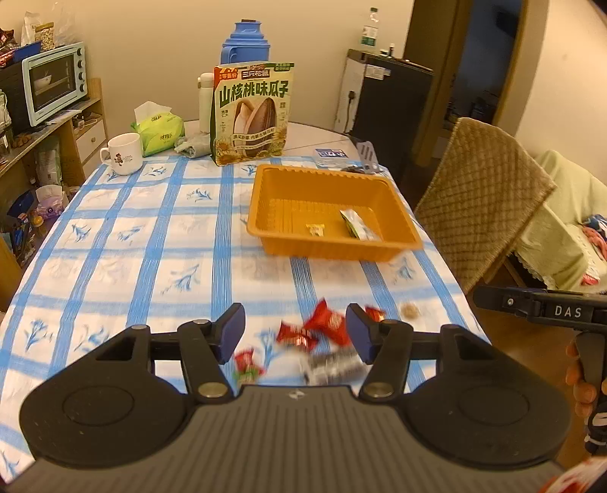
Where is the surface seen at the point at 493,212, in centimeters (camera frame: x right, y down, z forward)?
(61.9, -8.6, 72.8)

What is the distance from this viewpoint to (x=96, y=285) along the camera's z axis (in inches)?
13.78

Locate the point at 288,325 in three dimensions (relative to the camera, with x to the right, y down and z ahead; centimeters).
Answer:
(-1.0, 10.8, 34.6)

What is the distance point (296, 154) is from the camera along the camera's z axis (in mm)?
745

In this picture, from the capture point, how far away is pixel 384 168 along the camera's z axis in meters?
0.78

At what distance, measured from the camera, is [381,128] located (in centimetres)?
104.7

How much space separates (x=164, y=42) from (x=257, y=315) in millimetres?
1294

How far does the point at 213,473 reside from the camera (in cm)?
3.5

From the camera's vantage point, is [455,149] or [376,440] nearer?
[376,440]

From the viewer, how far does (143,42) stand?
0.93m

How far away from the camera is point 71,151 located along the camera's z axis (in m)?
0.92

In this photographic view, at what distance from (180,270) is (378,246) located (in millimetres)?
300

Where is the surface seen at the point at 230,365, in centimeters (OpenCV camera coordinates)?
(-7.7, 14.8, 30.5)

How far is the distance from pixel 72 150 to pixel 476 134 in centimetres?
161.4

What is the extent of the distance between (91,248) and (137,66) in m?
1.11

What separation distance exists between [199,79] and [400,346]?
2.808 ft

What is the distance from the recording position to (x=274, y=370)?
0.31 metres

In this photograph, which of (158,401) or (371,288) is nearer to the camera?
(158,401)

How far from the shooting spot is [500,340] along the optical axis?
119.7 centimetres

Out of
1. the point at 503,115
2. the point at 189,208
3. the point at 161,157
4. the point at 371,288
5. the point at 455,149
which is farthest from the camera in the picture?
the point at 503,115

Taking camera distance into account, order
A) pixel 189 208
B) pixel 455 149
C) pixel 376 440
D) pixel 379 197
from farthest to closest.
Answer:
pixel 455 149 → pixel 379 197 → pixel 189 208 → pixel 376 440

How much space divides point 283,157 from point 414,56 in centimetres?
240.2

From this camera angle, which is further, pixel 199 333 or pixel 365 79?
pixel 365 79
